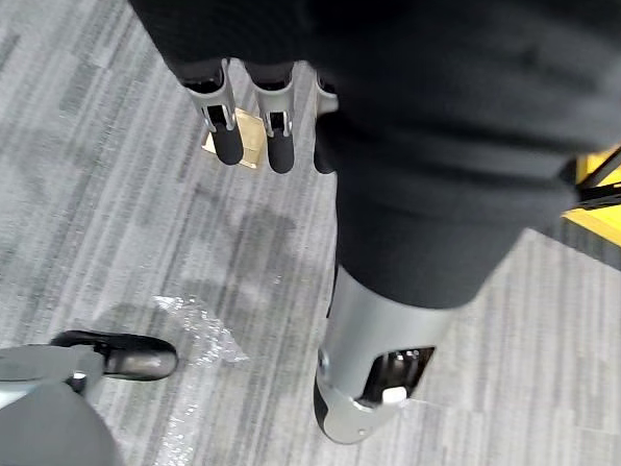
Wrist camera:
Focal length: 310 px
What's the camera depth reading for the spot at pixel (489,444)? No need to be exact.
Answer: 681 millimetres
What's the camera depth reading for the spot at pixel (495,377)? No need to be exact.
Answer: 713 millimetres
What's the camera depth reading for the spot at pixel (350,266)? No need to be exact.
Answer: 109 millimetres
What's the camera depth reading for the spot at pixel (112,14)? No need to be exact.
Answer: 642 millimetres
